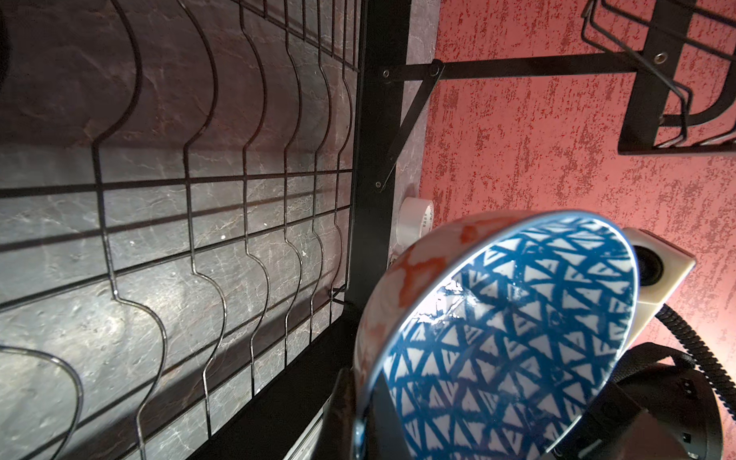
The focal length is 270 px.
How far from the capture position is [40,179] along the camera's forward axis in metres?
0.106

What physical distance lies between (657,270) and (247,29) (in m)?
0.276

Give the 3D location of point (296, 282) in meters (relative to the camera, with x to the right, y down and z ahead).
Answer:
(-0.072, 0.049, 0.268)

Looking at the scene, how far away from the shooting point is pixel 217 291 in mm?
189

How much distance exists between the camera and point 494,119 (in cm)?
56.5

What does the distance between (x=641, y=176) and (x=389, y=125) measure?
19.96 inches

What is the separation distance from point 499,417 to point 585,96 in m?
0.576

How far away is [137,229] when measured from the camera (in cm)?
13.9

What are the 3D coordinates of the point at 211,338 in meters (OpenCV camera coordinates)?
(-0.114, 0.073, 0.192)

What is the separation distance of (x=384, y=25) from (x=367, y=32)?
0.017m

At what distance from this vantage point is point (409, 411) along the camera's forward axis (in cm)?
12.4

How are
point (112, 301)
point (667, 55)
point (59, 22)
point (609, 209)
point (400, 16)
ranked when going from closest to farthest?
point (59, 22), point (112, 301), point (667, 55), point (400, 16), point (609, 209)

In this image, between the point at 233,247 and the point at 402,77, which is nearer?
the point at 233,247

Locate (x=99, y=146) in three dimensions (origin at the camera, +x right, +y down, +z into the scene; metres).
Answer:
(-0.124, -0.036, 0.120)

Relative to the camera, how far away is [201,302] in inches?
7.09

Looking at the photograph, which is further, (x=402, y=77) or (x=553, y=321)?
(x=402, y=77)

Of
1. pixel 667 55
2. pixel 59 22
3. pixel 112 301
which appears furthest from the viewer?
pixel 667 55

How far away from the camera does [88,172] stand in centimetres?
11.8

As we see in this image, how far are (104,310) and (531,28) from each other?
2.279 ft

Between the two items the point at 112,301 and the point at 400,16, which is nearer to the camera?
the point at 112,301

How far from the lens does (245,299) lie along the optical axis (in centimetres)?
21.3

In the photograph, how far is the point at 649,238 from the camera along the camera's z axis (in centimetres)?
15.0

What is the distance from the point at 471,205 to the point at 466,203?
0.012 m
